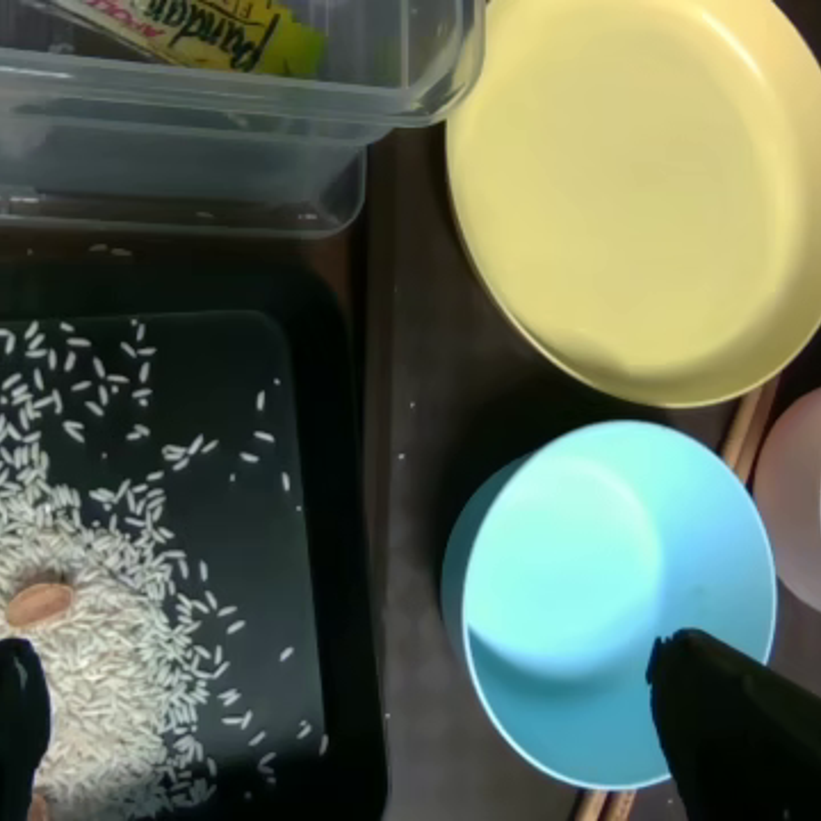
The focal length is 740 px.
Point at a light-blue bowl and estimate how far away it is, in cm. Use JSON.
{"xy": [607, 555], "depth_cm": 29.0}
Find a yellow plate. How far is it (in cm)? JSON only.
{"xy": [653, 185], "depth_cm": 30.5}
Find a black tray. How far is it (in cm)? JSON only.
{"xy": [249, 334], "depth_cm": 25.8}
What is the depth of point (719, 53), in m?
0.31
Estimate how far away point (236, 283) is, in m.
0.25
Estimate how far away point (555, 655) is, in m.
0.28
